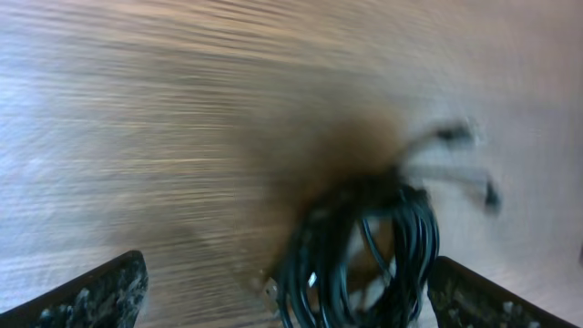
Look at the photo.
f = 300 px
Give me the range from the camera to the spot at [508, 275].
I'd say 9 in.
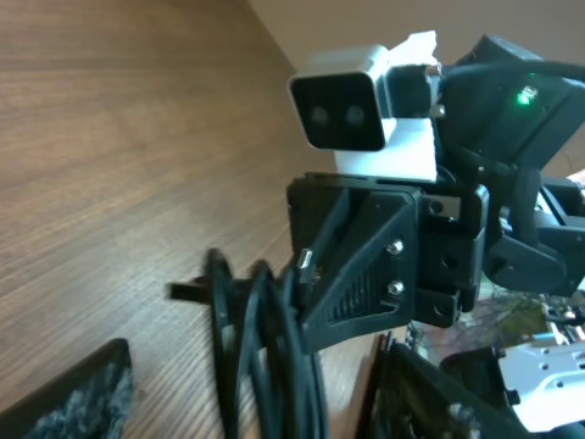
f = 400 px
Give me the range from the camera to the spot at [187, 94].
I'd say 20 in.
